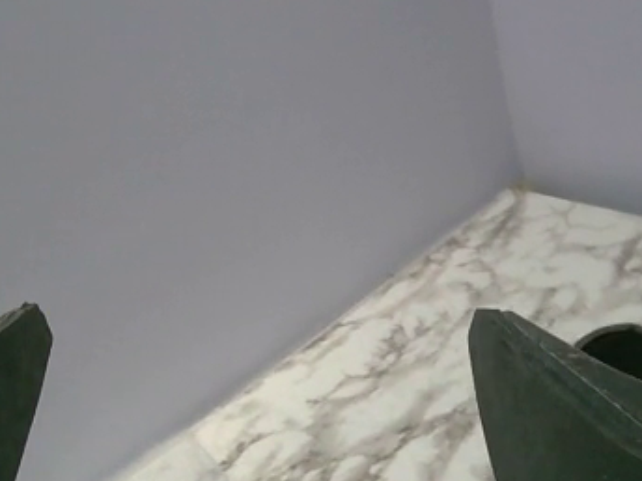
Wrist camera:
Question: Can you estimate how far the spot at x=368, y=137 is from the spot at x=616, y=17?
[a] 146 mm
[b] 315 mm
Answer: [b] 315 mm

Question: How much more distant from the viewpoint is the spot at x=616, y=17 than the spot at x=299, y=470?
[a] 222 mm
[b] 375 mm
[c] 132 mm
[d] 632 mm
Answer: [c] 132 mm

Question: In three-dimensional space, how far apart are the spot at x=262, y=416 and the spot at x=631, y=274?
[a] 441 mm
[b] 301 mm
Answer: [a] 441 mm

